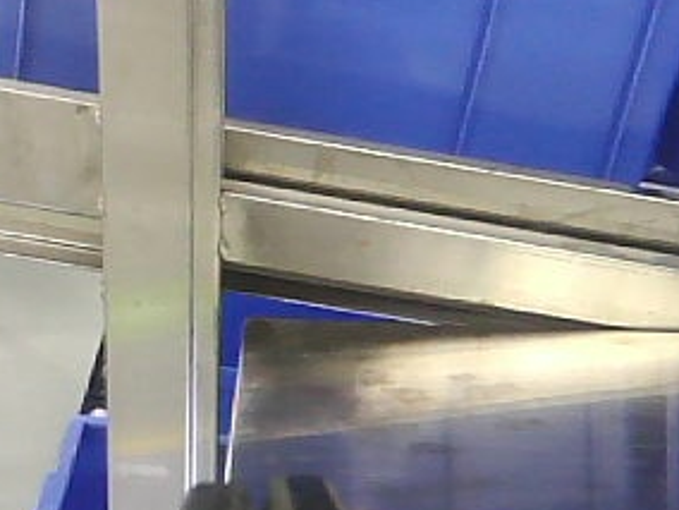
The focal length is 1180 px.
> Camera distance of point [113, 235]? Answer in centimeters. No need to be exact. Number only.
64
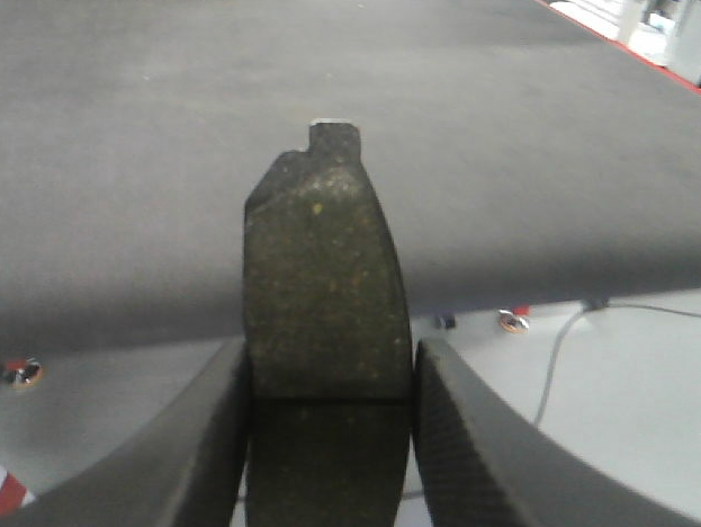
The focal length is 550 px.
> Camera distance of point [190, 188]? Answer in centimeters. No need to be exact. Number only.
60
